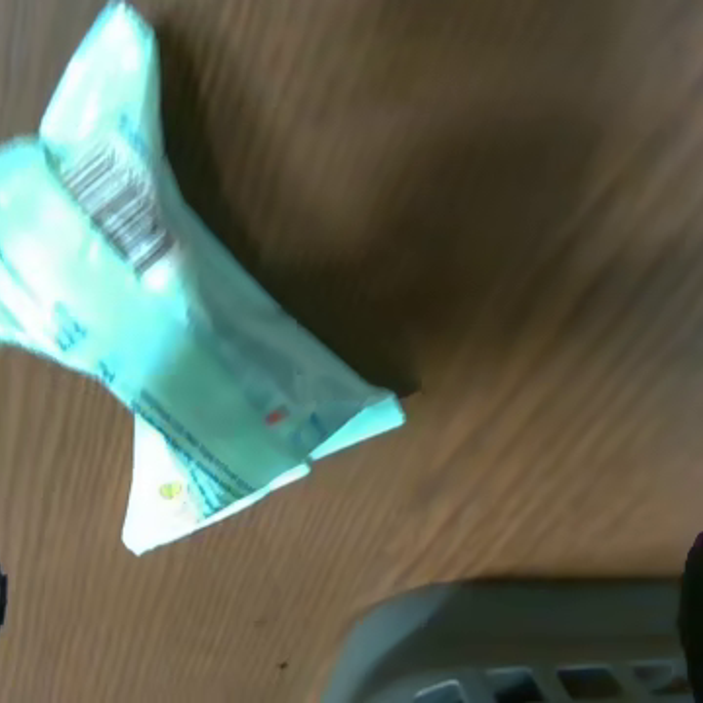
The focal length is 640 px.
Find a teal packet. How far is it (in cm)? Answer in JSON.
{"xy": [73, 266], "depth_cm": 11.1}
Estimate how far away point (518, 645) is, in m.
0.240
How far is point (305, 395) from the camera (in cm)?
15.0
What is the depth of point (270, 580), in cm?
24.8
